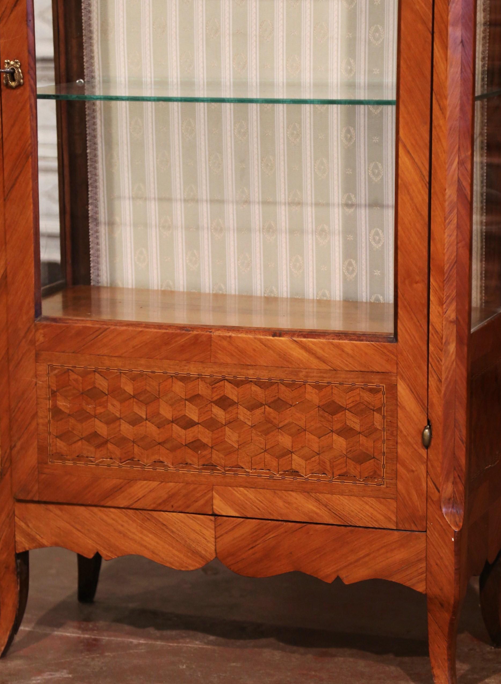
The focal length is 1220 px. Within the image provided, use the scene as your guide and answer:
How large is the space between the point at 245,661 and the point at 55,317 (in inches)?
28.5

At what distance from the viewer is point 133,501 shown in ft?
7.03

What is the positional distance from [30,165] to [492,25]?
0.81 metres

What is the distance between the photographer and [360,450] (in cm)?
203

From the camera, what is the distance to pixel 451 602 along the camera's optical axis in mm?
2015

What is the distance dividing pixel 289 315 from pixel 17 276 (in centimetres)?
48

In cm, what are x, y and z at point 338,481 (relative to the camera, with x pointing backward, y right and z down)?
(-205, 15, 23)

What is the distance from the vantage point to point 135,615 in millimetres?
2477

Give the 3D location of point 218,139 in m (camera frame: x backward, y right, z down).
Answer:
(-2.09, -0.05, -0.35)

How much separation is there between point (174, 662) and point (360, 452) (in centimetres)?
56

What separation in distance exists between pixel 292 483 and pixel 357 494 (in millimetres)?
111

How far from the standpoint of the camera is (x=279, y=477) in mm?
2065

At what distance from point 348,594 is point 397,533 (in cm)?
60

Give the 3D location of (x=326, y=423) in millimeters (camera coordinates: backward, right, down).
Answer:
(-2034, 127, 137)

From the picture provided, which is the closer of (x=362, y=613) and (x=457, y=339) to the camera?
(x=457, y=339)

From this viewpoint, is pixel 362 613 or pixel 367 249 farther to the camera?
pixel 362 613

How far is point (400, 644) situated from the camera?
2321 mm

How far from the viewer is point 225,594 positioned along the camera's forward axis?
2.58 m

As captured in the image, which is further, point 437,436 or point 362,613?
point 362,613

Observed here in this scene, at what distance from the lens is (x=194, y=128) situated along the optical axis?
210 cm

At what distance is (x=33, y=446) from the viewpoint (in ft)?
7.12
